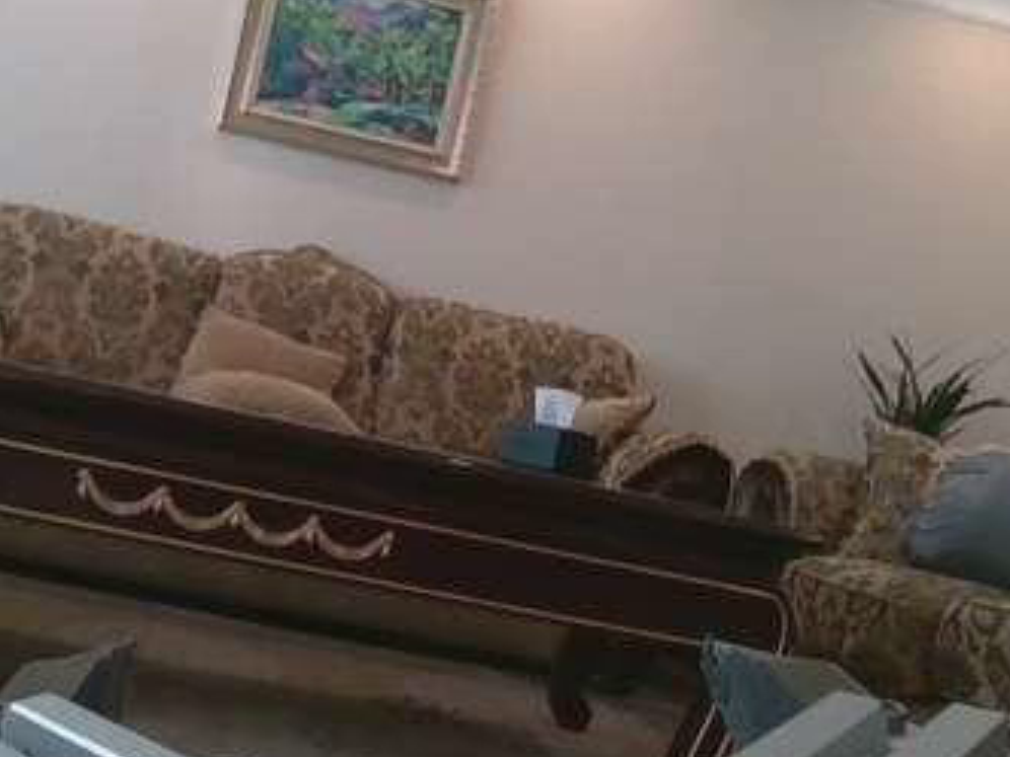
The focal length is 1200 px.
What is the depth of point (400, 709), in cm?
233.5
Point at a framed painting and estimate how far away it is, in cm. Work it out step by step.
Location: (357, 50)
Edges: (245, 32), (474, 82)
Size in pixels = √((474 - 245)² + (82 - 32)²) = 234 px
Real size ≈ 76.8 cm
Distance from the camera = focal length × real size / size in pixels = 1200 × 76.8 / 234 = 393.8 cm
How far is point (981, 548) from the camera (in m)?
2.301
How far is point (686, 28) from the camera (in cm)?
403.0
